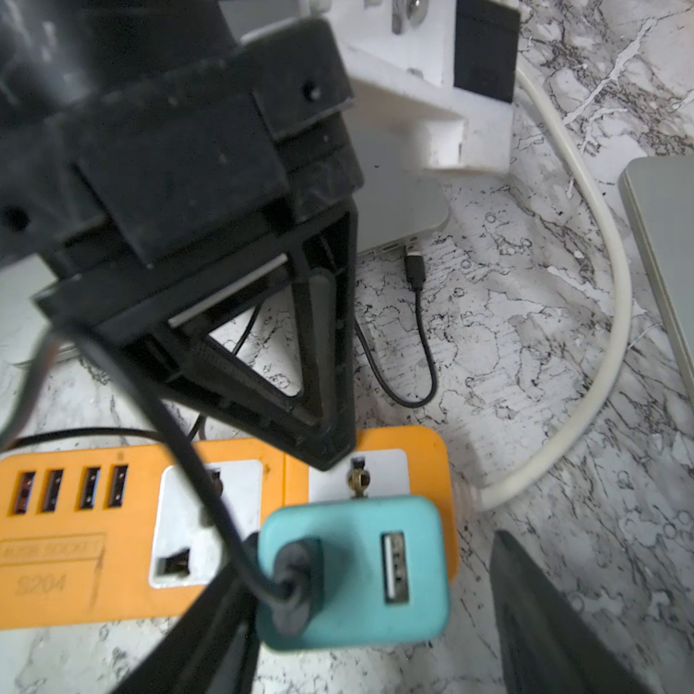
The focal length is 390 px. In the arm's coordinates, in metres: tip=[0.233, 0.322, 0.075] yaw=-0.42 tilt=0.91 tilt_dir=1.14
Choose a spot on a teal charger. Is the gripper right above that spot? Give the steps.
Teal charger: pixel (386, 584)
Going straight down, the gripper lands at: (385, 559)
Error right in the image: about 0.000 m
Error up in the image: about -0.003 m
Image right, in the arm's axes = (cos(yaw), sin(yaw)) = (cos(-0.42), sin(-0.42)) = (0.913, -0.408)
Image up, in the arm's axes = (-sin(yaw), cos(yaw)) = (0.408, 0.913)
Move = error right * image right + error up * image up = 0.000 * (0.913, -0.408) + (-0.003) * (0.408, 0.913) = (-0.001, -0.003) m
Target = tip + move = (0.233, 0.322) + (-0.001, -0.003) = (0.232, 0.319) m
Distance to move = sqrt((-0.001)^2 + (-0.003)^2) = 0.003 m
Lined up (within 0.02 m)? 0.003 < 0.02, so yes
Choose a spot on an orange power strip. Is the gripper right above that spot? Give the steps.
Orange power strip: pixel (89, 543)
Going straight down, the gripper lands at: (385, 559)
Error right in the image: about -0.095 m
Error up in the image: about 0.002 m
Image right, in the arm's axes = (cos(yaw), sin(yaw)) = (cos(-0.42), sin(-0.42)) = (0.913, -0.408)
Image up, in the arm's axes = (-sin(yaw), cos(yaw)) = (0.408, 0.913)
Move = error right * image right + error up * image up = -0.095 * (0.913, -0.408) + 0.002 * (0.408, 0.913) = (-0.086, 0.041) m
Target = tip + move = (0.233, 0.322) + (-0.086, 0.041) = (0.147, 0.363) m
Distance to move = sqrt((-0.086)^2 + 0.041^2) = 0.095 m
Lined up (within 0.02 m)? 0.095 >= 0.02, so no
